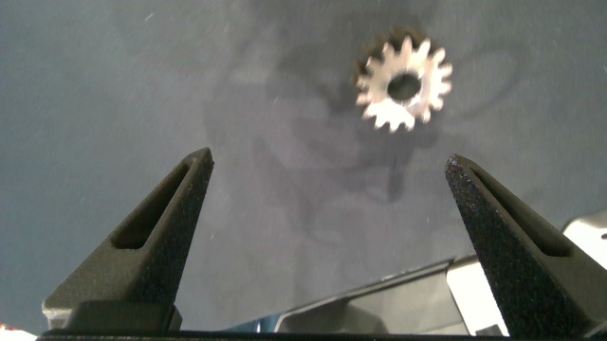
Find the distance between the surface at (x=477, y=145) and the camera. Maybe 18.5 cm.
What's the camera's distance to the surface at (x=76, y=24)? Around 14.2 cm.
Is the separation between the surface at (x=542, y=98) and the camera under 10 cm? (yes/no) No
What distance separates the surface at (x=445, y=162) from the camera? About 19.1 cm from the camera.
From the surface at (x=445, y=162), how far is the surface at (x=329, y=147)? approx 7.4 cm
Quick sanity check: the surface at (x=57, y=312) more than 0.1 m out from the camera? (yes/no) No
